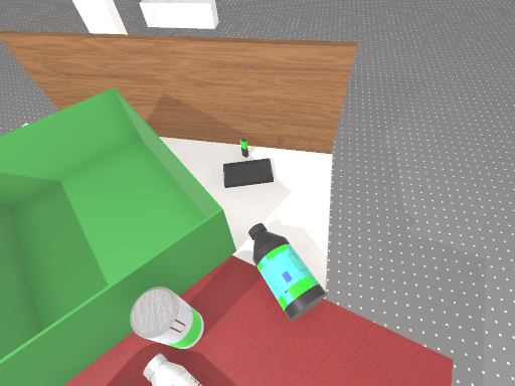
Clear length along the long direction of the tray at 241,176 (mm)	99 millimeters
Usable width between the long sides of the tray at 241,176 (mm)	55 millimeters
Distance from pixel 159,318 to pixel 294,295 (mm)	172 millimeters
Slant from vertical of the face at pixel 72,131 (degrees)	0 deg
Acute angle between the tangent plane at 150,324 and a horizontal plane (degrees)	0 deg
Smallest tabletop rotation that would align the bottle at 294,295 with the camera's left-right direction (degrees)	59 deg
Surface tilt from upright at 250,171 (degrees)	90 deg
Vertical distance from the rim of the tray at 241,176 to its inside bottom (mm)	8 millimeters
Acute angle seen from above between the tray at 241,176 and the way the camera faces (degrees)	88 deg
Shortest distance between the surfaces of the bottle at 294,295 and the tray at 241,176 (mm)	117 millimeters
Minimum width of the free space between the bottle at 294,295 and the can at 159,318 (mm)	108 millimeters
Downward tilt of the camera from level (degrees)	54 deg
